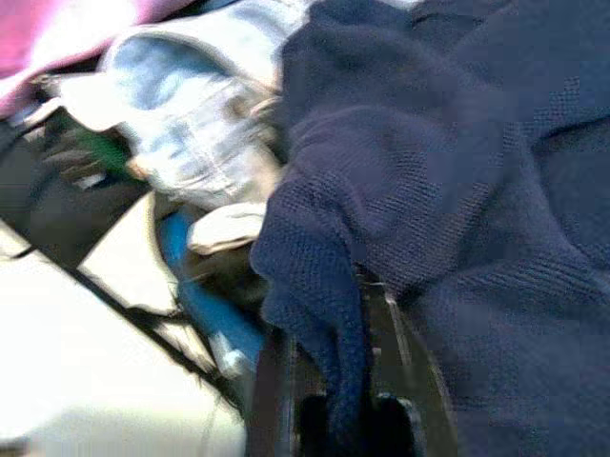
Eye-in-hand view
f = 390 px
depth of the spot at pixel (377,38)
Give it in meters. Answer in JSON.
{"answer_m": 0.139}
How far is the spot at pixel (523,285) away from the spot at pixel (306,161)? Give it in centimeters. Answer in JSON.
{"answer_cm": 6.0}
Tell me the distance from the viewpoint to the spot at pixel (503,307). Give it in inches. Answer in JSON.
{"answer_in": 3.7}
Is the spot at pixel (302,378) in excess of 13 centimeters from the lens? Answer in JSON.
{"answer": false}
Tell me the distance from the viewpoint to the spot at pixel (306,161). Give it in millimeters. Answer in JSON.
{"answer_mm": 92}
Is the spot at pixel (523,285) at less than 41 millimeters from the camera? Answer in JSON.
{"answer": false}
